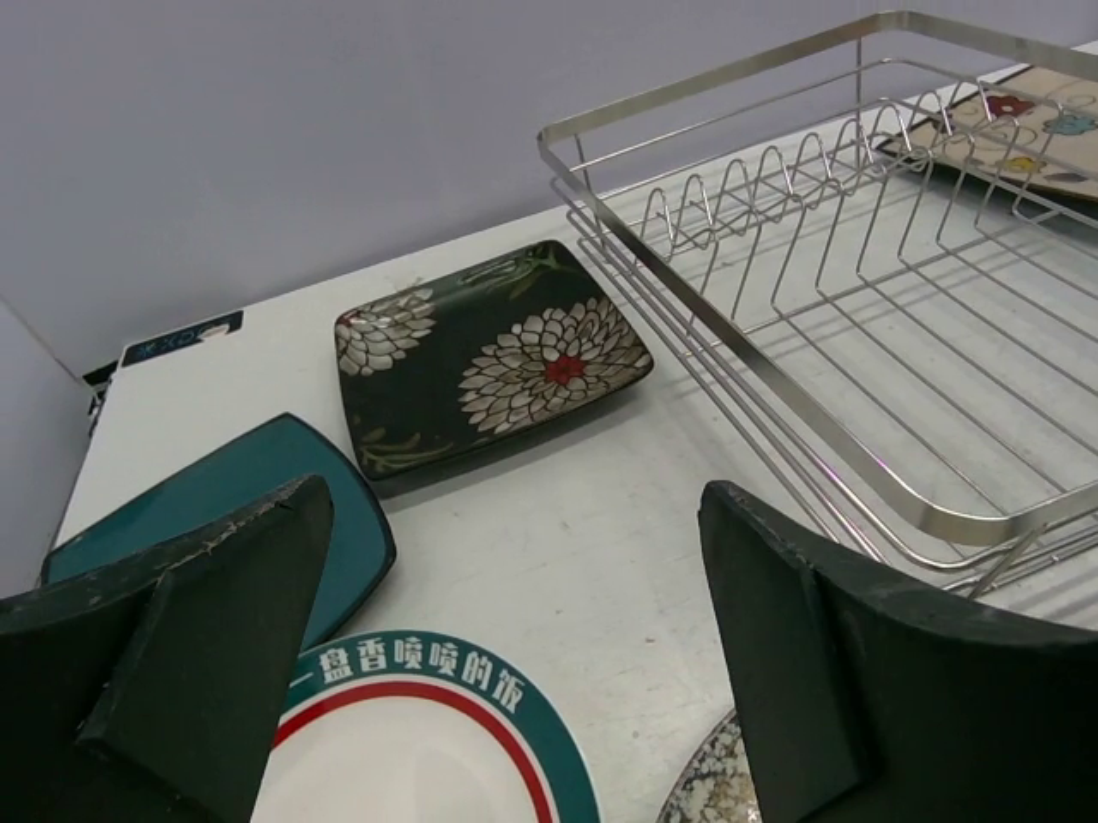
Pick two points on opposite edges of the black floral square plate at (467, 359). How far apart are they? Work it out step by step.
Actual span ≈ 19.7 cm
Opposite edges: (343, 403), (615, 307)
Apparent span = √((615 − 343)² + (403 − 307)²) = 288 px
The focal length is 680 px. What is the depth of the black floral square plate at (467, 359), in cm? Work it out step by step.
Depth = focal length × actual span ÷ apparent span = 680 × 19.7 ÷ 288 = 46.5 cm
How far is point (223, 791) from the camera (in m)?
0.10
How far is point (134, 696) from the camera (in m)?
0.08
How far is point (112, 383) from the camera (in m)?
0.58
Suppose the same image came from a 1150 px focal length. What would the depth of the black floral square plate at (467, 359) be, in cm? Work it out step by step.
Depth = focal length × actual span ÷ apparent span = 1150 × 19.7 ÷ 288 = 78.7 cm
